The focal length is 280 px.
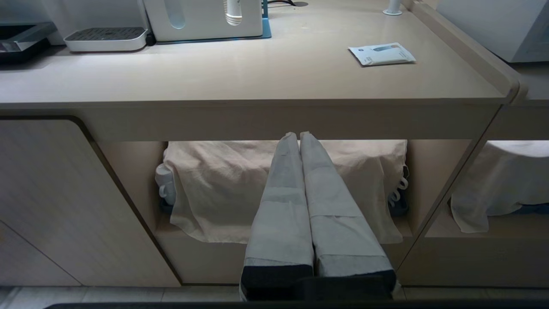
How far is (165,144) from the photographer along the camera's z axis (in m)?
0.930

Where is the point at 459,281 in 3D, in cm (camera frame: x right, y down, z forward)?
(73.3, 48.0, 108.0)

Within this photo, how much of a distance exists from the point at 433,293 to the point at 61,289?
1.523 metres

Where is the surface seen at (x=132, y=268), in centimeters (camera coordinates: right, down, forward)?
(-51.1, 39.9, 101.9)

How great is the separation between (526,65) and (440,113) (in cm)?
25.3

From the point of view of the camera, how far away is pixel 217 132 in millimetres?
574

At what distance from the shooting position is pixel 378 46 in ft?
2.156

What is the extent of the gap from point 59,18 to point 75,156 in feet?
1.203

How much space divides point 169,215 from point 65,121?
453 millimetres

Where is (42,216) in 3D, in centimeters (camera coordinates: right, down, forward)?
(-65.4, 16.2, 79.4)

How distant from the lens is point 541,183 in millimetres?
808

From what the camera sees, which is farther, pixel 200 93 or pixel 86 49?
pixel 86 49

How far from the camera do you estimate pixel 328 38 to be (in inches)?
28.39

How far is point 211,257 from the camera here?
0.968 meters

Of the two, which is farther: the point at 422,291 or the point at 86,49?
the point at 422,291

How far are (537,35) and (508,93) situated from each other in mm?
153

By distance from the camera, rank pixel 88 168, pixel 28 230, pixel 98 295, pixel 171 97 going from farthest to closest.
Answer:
1. pixel 98 295
2. pixel 28 230
3. pixel 88 168
4. pixel 171 97

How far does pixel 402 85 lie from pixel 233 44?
0.414 metres

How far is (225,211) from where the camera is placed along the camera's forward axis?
895mm

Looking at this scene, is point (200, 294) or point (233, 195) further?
point (200, 294)

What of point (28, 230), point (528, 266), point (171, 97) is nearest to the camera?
point (171, 97)

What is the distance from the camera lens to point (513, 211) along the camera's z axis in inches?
35.21

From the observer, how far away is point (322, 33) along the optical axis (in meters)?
0.748
